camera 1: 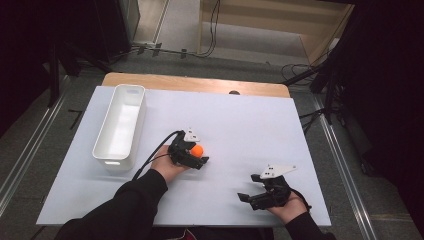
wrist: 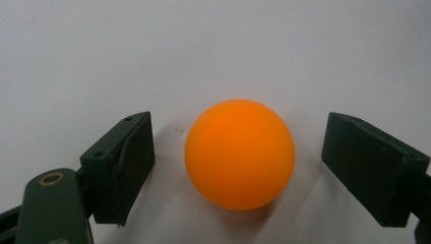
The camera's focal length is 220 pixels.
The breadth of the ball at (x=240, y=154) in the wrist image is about 3.7 cm.
